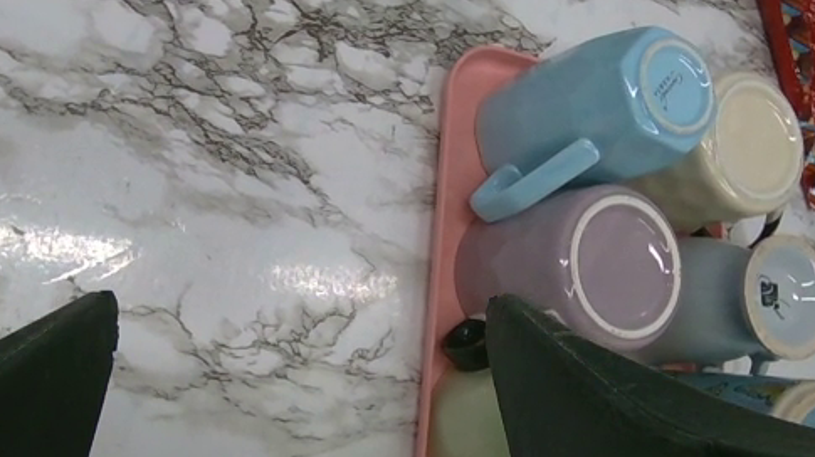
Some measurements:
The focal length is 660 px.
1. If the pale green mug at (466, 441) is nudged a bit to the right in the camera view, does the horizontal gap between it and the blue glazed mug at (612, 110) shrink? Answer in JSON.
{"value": "yes"}
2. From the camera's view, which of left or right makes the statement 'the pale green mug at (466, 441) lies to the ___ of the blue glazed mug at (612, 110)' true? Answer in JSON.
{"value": "left"}
